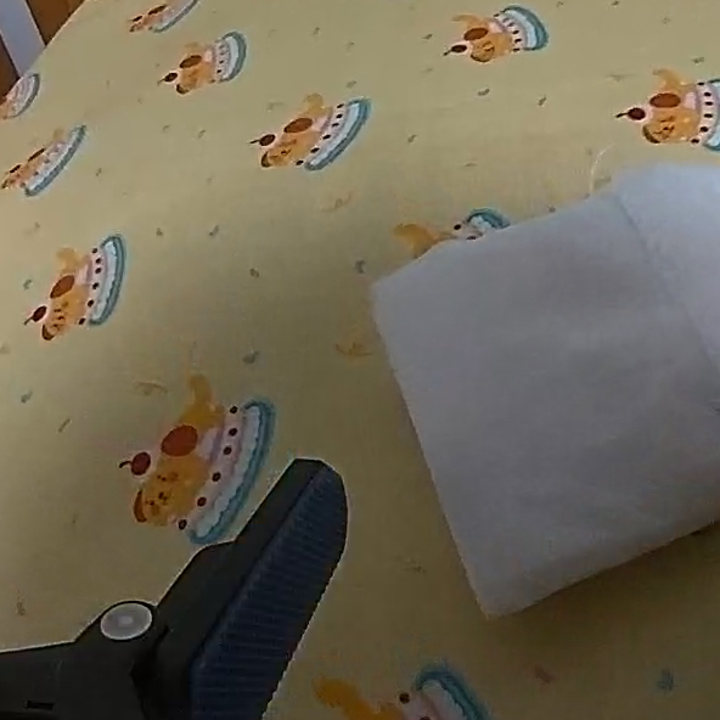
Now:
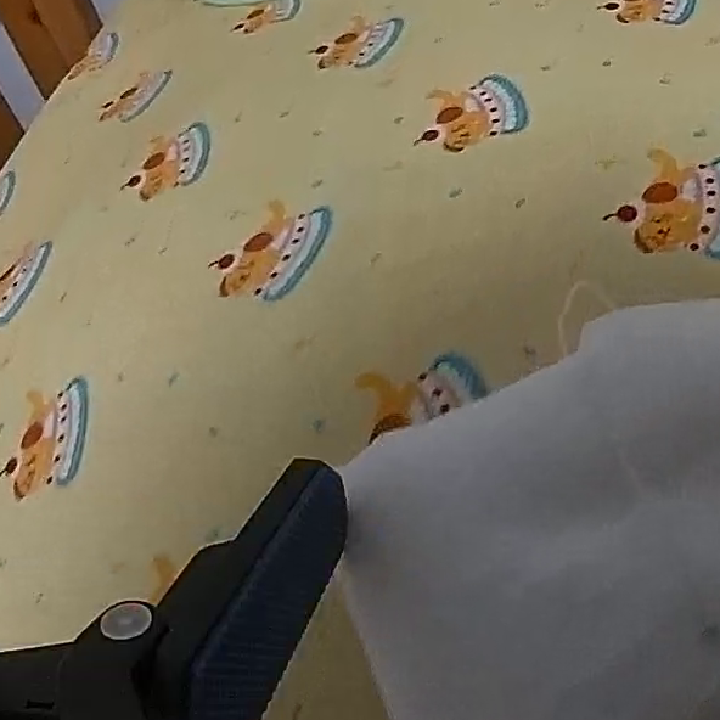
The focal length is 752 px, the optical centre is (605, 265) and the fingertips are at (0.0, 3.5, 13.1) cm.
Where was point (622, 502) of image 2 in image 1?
[647, 296]
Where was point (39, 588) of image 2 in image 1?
[64, 416]
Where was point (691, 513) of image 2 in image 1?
[708, 309]
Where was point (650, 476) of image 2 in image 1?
[672, 277]
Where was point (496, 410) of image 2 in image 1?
[536, 226]
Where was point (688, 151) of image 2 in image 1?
[689, 72]
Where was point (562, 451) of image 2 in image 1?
[597, 252]
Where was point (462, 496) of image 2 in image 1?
[504, 287]
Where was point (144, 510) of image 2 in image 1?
[180, 341]
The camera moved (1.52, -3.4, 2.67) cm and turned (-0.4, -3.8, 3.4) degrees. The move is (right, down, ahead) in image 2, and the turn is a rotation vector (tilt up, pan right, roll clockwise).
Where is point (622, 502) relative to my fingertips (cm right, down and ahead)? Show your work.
Match in image 1: (647, 296)
Lens distortion: small
Without the rotation = (647, 296) rotated by (0.4, 3.8, -3.4) degrees = (699, 287)
Parallax in y = 287 - 502 = -215 px
Pixels from centre = 287 - 265 = 22 px
Depth = (focal length * move down - pixels from centre * move ahead) / parallax = (752 * (-3.4) - 22 * 2.67) / (-215) = (-2556.8 - 58.74) / (-215) = -2615.54 / (-215) = 12.2 cm
Right of the camera: about 0.3 cm
Down from the camera: about 4.0 cm
Offset = (right, down, depth) - fingertips = (0.3, 4.0, 12.2) - (0.0, 3.5, 13.1) = (0.3, 0.5, -0.9) cm
Would the fingertips close on that exact spot? yes
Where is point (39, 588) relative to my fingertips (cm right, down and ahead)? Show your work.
Match in image 1: (64, 416)
Lens distortion: too large to triangulate
Depth by eye: about 13.1 cm
Right of the camera: about -13.7 cm
Down from the camera: about 7.8 cm
Offset = (right, down, depth) - fingertips = (-13.7, 7.8, 13.1) - (0.0, 3.5, 13.1) = (-13.7, 4.3, 0.0) cm
Would the fingertips close on that exact spot? no
